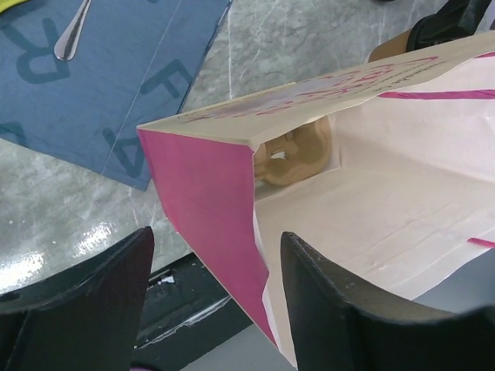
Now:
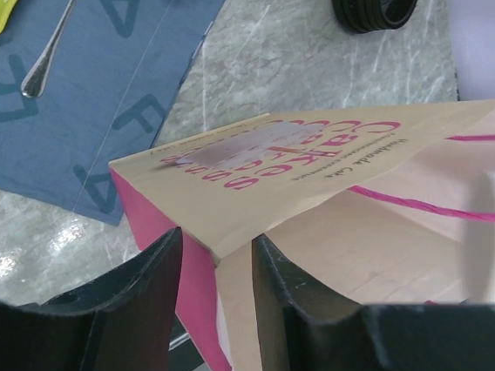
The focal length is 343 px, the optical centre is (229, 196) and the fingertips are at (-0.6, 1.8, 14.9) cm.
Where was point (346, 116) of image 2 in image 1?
[378, 64]
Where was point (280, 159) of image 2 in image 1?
[312, 97]
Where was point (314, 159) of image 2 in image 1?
[348, 90]
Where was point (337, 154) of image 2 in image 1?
[373, 82]
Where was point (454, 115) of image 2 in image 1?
out of view
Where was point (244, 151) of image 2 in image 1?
[274, 100]
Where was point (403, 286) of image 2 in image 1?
[443, 229]
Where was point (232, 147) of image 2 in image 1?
[261, 100]
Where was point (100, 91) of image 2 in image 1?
[129, 55]
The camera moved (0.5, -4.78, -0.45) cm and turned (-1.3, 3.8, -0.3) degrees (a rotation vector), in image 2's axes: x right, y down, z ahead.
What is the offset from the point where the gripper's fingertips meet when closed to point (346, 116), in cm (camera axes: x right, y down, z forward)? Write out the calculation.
In image 1: (378, 64)
Lens distortion: small
With the camera's turn undone = (378, 64) rotated by (1.3, -3.8, 0.3) degrees = (354, 59)
Disparity in y = 59 − 116 = -57 px
Pixels from centre = 59 − 196 = -137 px
Depth = (focal length × move down − pixels from centre × move ahead) ÷ disparity = (343 × (-4.78) − (-137) × (-0.45)) ÷ (-57) = (-1639.54 − 61.65) ÷ (-57) = -1701.19 ÷ (-57) = 29.8 cm
Right of the camera = (x − centre x) × depth ÷ focal length = (346 − 229) × 29.8 ÷ 343 = 10.2 cm
Down from the camera = (y − centre y) × depth ÷ focal length = (116 − 196) × 29.8 ÷ 343 = -7.0 cm
Offset = (right, down, depth) − fingertips = (10.2, -7.0, 29.8) − (-0.6, 1.8, 14.9) = (10.8, -8.8, 14.9) cm
Is that point where the fingertips would close? no
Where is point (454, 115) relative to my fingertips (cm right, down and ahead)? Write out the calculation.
In image 1: out of view, so can't triangulate
Estimated depth ≈ 21.8 cm
Right of the camera ≈ 14.5 cm
Down from the camera ≈ -5.2 cm
Offset = (right, down, depth) − fingertips = (14.5, -5.2, 21.8) − (-0.6, 1.8, 14.9) = (15.1, -7.0, 6.9) cm
Is that point where the fingertips would close? no
